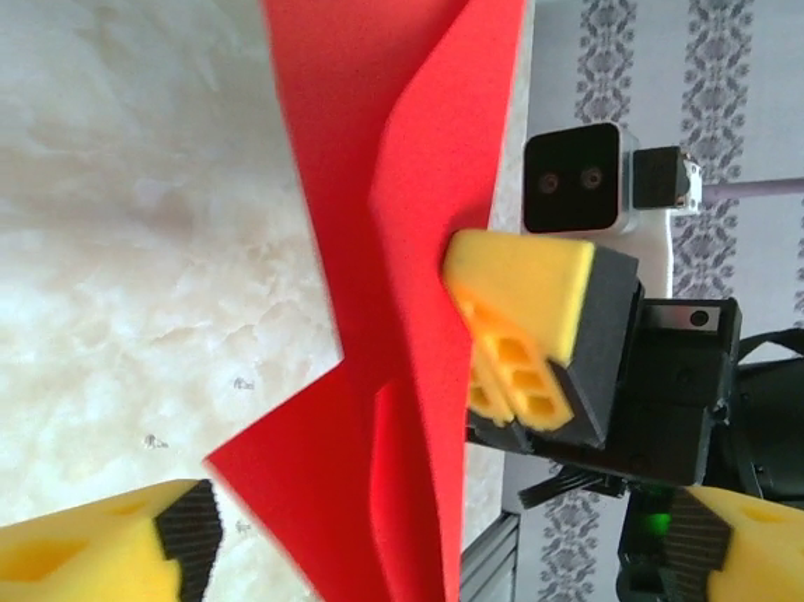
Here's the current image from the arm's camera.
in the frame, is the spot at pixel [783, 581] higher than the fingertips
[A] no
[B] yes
A
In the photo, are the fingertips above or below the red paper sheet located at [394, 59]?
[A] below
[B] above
A
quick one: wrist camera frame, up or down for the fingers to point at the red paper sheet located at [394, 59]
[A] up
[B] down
A
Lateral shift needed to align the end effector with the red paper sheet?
Left 0.011 m.
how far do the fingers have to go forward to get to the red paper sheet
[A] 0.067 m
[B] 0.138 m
A
